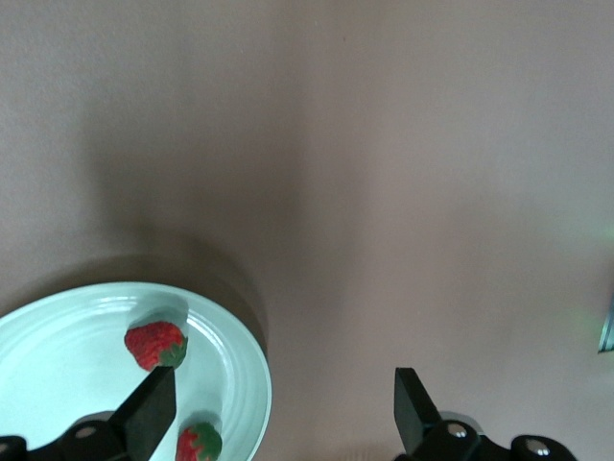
Pixel (x=329, y=196) lies at roughly 28.2 centimetres from the camera.
Between pixel (x=415, y=396) and pixel (x=501, y=288), the distance is 31.0 centimetres.
From the viewpoint of this photo, pixel (x=393, y=259) is 32.1 centimetres away.
